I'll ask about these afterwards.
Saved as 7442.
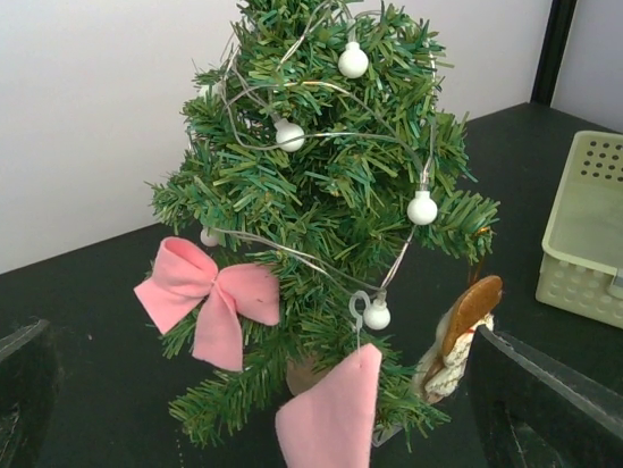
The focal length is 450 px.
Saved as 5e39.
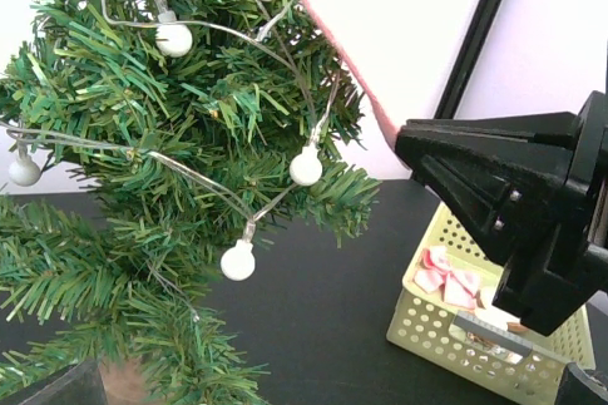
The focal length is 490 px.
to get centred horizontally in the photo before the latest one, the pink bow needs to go right.
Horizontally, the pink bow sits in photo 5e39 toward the right.
